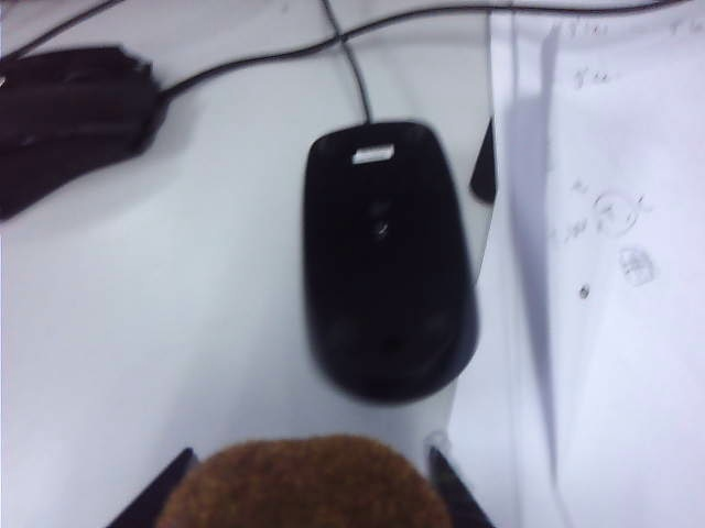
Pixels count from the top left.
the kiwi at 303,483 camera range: 7.2 cm.
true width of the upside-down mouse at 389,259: 5.3 cm.
